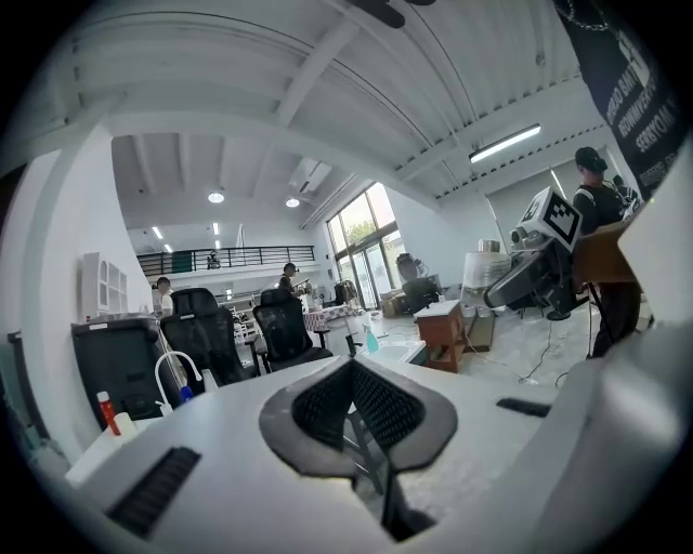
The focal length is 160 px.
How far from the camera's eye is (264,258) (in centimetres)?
645.4

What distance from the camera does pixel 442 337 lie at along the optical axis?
1.633 meters

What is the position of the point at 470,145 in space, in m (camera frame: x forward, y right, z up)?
(1.776, 1.900, 2.020)

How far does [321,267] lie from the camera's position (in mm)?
7653

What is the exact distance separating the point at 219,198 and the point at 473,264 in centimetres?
660.0

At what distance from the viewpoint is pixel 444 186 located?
312.0 cm

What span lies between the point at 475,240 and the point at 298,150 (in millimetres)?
3951

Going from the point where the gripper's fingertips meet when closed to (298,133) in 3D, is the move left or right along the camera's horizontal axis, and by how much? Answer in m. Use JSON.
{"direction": "left", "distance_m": 0.447}

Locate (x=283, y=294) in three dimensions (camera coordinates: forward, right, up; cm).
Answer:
(170.8, -70.8, -21.6)

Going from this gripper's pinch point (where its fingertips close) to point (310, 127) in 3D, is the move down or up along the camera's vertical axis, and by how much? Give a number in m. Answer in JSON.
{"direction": "up", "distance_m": 1.487}

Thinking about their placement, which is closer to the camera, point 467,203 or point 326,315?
point 326,315

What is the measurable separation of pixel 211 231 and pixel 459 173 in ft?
30.389

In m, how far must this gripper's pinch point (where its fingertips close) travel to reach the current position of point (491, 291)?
0.173

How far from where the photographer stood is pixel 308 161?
4664mm

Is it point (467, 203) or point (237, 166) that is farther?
point (237, 166)

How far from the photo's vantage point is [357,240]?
636.5 cm

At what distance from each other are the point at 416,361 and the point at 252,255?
23.112 feet

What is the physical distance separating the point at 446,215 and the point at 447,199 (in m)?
0.420

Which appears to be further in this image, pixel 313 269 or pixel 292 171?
pixel 313 269

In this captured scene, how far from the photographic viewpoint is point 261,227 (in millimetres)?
6636

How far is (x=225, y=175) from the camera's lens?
4551mm

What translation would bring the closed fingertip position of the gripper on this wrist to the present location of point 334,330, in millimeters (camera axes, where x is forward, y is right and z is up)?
(2451, -234, -846)

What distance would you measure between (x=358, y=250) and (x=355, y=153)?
187.73 inches

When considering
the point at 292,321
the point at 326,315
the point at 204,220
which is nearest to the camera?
the point at 292,321

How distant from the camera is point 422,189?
2.977m

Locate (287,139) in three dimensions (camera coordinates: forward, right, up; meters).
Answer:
(1.165, -0.542, 1.222)

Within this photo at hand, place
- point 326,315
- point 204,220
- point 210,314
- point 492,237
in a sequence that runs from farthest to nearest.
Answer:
point 204,220 → point 492,237 → point 326,315 → point 210,314
